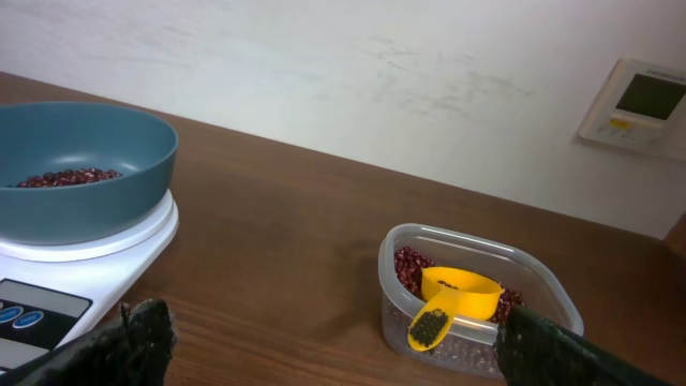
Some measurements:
Align with the yellow scoop: left or right?
Right
After going 7 in forward, am I still short of the bowl at column 60, row 135? Yes or no?
Yes
Figure out whether the bowl at column 60, row 135 lies left or right of the hand.
Left
After going 10 in forward, am I still short of the yellow scoop? Yes or no?
No
